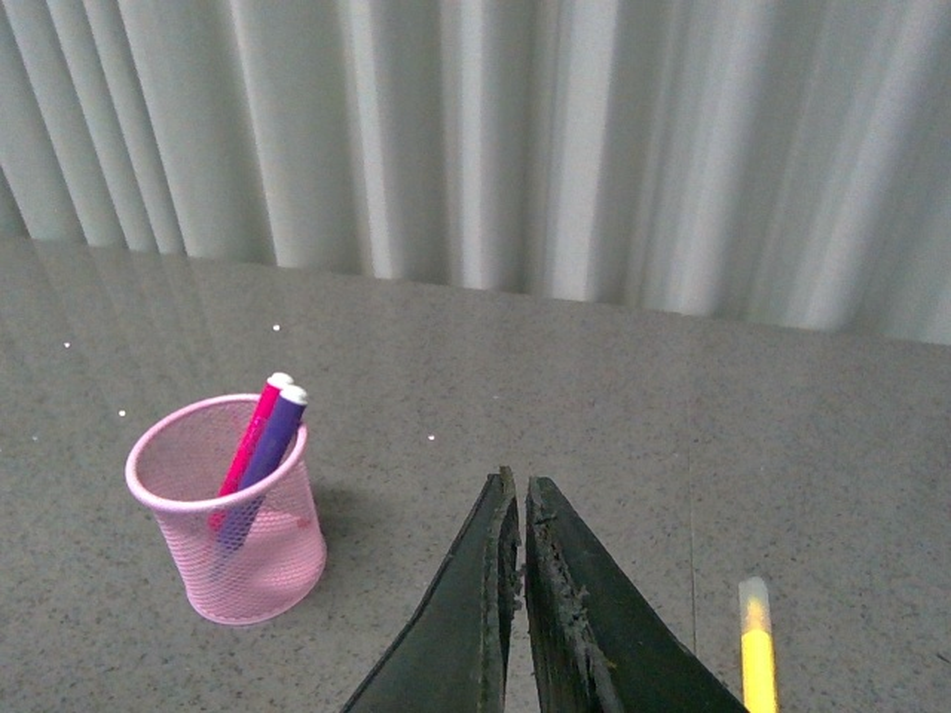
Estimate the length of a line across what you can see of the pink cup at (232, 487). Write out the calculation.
Actual size ≈ 12.5 cm
Edge pixels: (189, 406), (295, 604)
Size in the image = √((295 − 189)² + (604 − 406)²) = 225 px
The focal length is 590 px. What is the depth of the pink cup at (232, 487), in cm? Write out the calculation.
Distance from the camera = focal length × actual size ÷ size in the image = 590 × 12.5 ÷ 225 = 32.8 cm
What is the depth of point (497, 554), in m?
0.076
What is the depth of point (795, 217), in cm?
58.8
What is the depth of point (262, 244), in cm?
78.5
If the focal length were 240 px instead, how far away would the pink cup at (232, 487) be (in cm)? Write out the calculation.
Distance from the camera = focal length × actual size ÷ size in the image = 240 × 12.5 ÷ 225 = 13.3 cm
